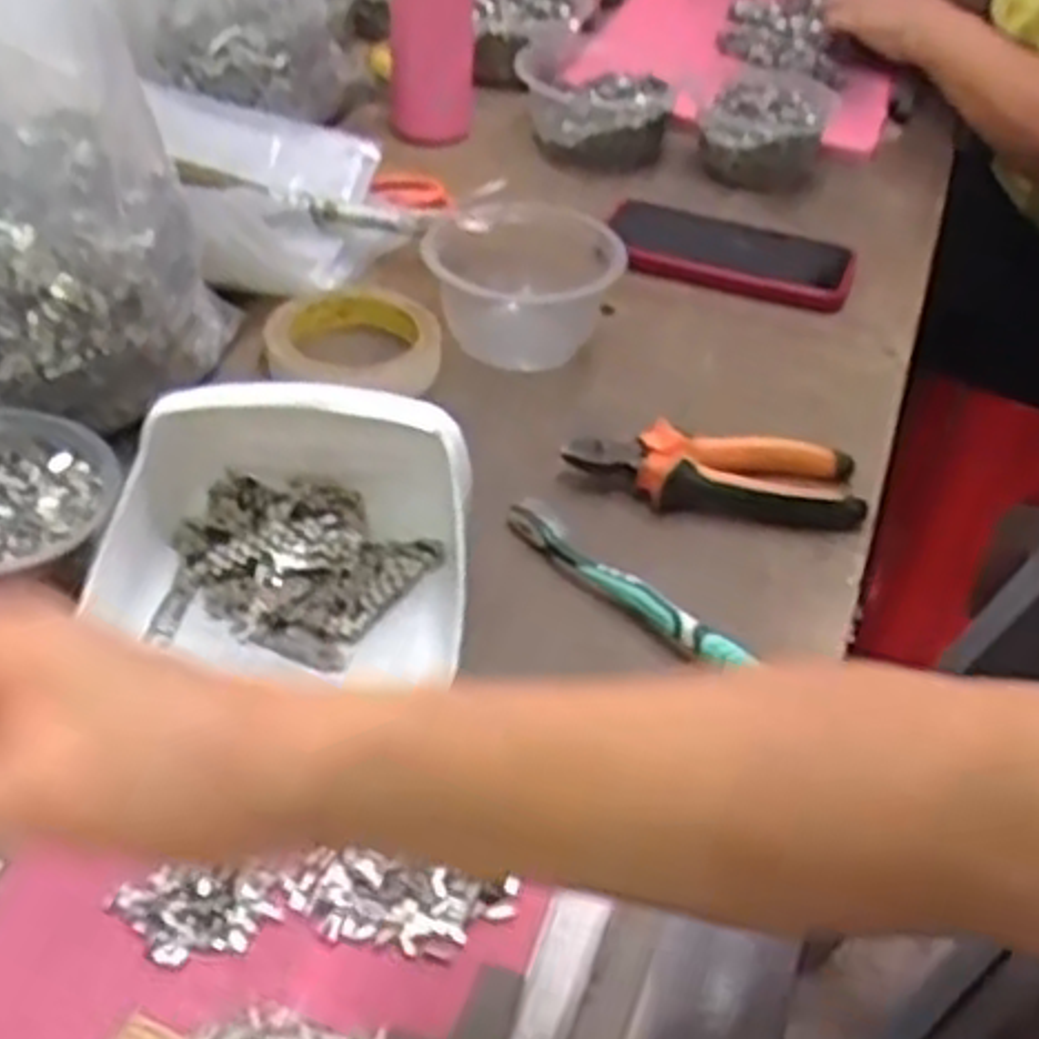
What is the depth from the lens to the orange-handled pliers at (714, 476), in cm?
67.7
